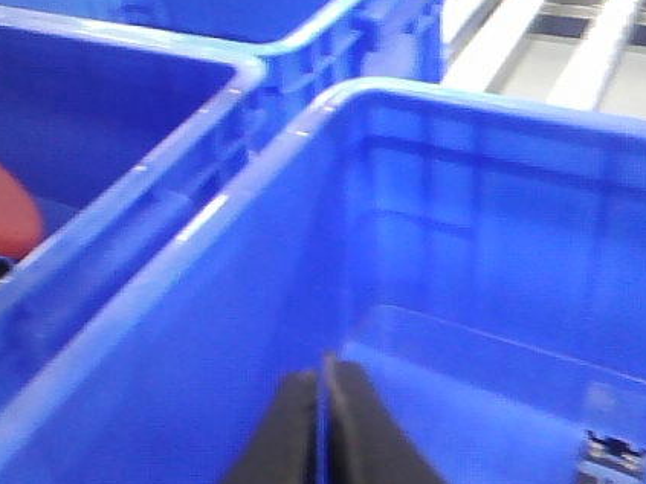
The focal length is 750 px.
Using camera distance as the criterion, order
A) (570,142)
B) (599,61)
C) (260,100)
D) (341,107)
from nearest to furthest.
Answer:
(570,142) → (341,107) → (260,100) → (599,61)

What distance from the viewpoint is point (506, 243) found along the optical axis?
41.6 cm

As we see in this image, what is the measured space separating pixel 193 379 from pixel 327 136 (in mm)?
140

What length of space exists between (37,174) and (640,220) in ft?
1.455

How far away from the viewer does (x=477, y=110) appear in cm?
37.5

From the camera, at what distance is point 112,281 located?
329mm

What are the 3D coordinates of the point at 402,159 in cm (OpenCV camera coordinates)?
(4.4, -4.6, 41.5)

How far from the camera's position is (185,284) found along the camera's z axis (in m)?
0.296

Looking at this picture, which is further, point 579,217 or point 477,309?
point 477,309

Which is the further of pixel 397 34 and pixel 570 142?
pixel 397 34

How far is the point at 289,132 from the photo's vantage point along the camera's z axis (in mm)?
369

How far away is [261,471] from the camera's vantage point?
0.084 metres

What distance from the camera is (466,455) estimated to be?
0.407 meters

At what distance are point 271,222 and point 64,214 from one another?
296 mm

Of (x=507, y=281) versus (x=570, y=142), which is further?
(x=507, y=281)

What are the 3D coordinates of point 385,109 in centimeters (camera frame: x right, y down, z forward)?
(3.3, -7.1, 40.0)

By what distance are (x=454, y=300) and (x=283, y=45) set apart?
0.185 metres

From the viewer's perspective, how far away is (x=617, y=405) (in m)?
0.421

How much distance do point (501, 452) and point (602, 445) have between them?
58 millimetres

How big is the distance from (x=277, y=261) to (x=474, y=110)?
0.407ft

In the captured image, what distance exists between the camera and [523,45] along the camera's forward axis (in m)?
0.821

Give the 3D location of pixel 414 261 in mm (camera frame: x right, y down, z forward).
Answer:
(56, 12, 458)

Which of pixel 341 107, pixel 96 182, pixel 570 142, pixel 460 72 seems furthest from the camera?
pixel 460 72
